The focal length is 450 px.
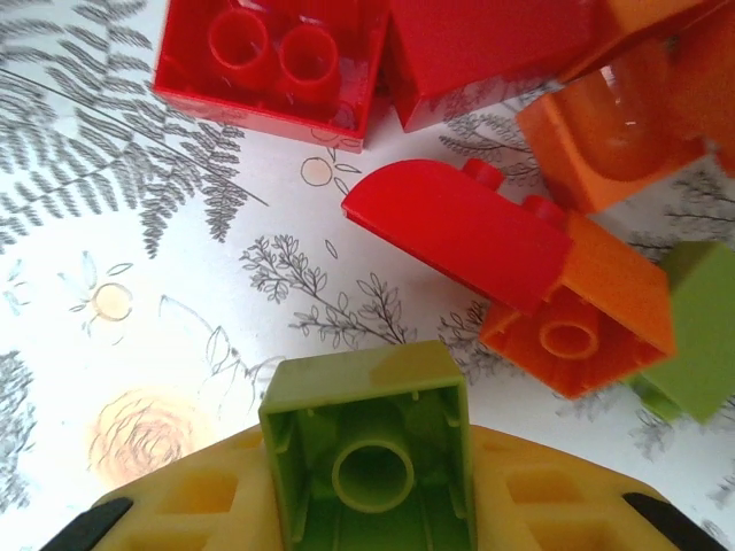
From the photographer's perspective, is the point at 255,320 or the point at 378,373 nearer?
the point at 378,373

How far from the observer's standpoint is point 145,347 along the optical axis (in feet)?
0.408

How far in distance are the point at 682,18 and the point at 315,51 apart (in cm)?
8.2

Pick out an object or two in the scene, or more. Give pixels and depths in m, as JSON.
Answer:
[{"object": "tabletop", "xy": [138, 253], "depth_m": 0.123}]

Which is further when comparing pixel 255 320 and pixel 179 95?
pixel 255 320

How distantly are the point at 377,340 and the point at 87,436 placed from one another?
3.41 inches

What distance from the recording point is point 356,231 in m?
0.124

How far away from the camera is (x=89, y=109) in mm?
119

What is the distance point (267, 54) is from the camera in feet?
0.324

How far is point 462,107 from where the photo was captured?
113mm

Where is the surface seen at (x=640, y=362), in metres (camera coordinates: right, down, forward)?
(0.062, 0.020, 0.103)

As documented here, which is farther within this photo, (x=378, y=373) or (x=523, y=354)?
(x=523, y=354)

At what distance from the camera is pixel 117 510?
0.061m

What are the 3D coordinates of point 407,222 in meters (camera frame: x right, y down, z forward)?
(0.008, -0.011, 0.094)

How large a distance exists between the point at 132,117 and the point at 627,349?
140 millimetres

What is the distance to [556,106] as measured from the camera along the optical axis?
4.16 inches

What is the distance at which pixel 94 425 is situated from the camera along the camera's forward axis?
0.126 meters

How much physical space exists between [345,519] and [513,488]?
3.1 centimetres
